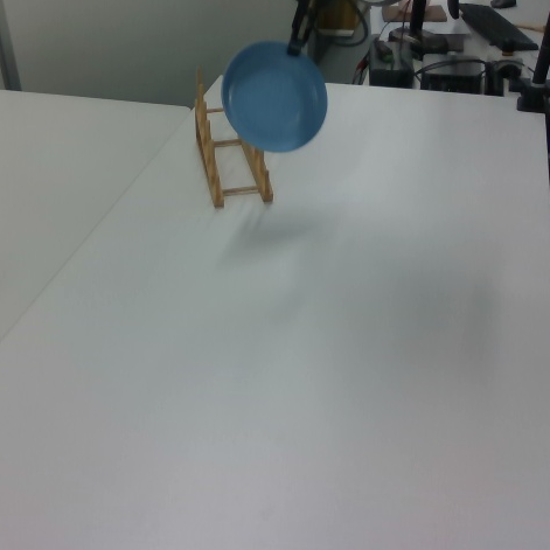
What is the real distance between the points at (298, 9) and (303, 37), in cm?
4.9
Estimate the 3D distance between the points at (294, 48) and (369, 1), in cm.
27.3
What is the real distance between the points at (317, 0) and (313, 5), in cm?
1.0
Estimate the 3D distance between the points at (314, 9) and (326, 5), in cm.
1.9
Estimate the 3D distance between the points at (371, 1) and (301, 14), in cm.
19.2
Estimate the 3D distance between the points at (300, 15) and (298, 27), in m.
0.049
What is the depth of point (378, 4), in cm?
96.4
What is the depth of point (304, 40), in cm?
114.8
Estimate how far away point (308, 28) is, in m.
1.184
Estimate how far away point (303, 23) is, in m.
1.143
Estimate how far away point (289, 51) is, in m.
1.247
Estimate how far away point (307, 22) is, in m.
1.145
